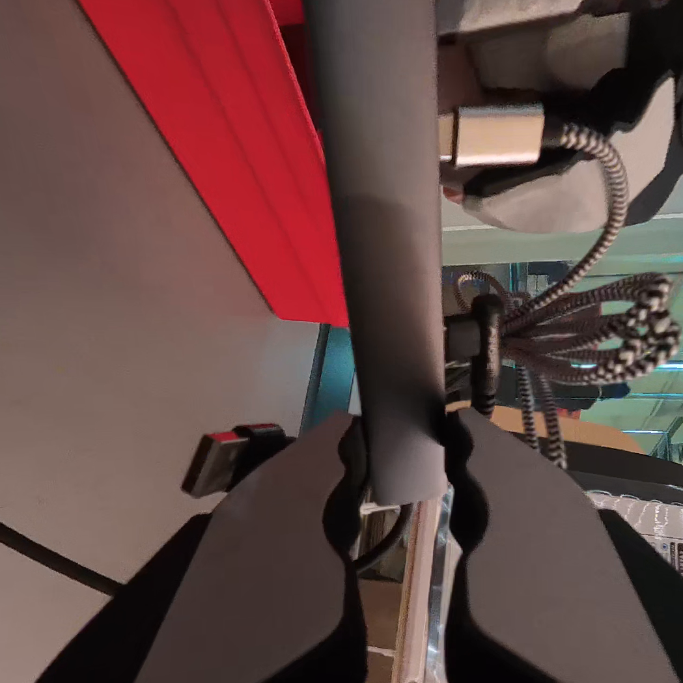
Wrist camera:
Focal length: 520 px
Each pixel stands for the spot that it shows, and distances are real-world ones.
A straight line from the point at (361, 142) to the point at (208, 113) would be 0.26 m long.
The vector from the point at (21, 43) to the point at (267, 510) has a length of 0.27 m.
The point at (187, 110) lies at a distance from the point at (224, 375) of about 0.17 m.
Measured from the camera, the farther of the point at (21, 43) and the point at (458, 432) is the point at (21, 43).
